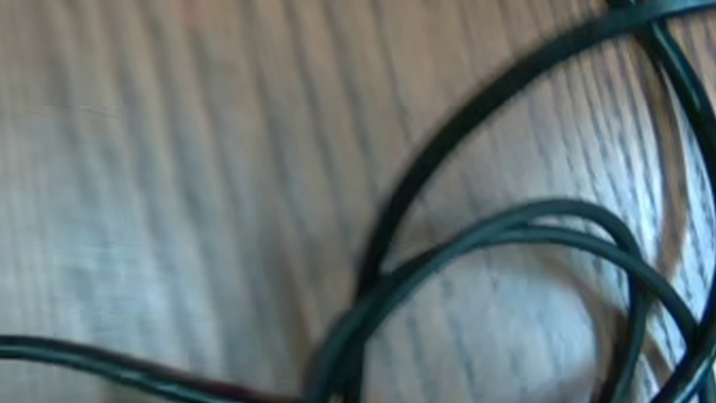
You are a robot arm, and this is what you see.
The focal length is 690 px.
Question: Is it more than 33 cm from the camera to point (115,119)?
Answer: no

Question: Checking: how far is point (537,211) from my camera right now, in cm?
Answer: 15 cm

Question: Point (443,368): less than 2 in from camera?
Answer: no

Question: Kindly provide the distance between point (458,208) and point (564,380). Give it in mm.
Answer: 42 mm

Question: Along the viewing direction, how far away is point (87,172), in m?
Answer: 0.14 m

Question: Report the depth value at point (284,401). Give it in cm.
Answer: 14 cm

